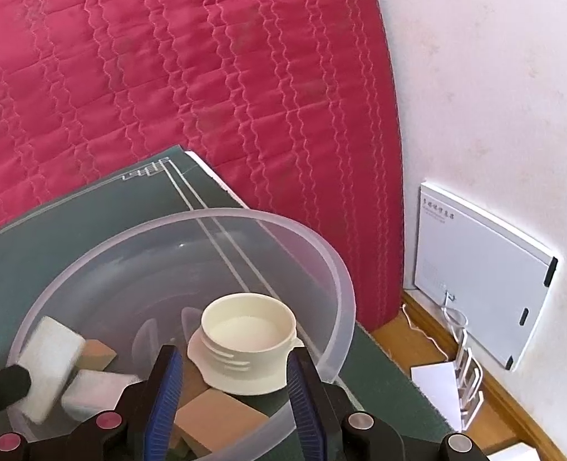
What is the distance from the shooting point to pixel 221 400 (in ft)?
0.482

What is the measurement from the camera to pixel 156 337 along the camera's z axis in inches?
8.14

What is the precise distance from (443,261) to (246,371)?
0.787 meters

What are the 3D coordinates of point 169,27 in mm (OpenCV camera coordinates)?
(-181, -361, 500)

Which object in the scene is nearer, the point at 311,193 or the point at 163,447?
the point at 163,447

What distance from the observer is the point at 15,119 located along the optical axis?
0.438 meters

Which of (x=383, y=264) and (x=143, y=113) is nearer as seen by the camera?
(x=143, y=113)

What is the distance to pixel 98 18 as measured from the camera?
0.440 m

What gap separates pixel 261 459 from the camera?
138mm

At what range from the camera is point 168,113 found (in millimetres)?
564

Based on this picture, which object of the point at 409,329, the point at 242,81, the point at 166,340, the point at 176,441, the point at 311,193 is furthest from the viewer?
the point at 409,329

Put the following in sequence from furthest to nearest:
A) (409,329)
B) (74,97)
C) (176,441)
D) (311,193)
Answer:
(409,329)
(311,193)
(74,97)
(176,441)

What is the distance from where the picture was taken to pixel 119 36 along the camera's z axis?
46.9 centimetres

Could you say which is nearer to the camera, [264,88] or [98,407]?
[98,407]

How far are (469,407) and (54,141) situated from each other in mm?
1095

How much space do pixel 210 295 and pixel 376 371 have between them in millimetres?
130

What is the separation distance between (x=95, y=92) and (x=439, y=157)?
0.720 metres

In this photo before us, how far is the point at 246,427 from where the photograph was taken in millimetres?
129

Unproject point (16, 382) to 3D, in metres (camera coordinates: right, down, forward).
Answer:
(-0.132, 0.074, 0.121)

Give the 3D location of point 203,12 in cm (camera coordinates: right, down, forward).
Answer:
(-12.4, -39.3, 51.4)

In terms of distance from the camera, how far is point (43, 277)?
1.000 ft

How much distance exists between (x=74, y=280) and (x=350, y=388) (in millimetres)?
220

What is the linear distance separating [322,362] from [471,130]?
0.662 metres
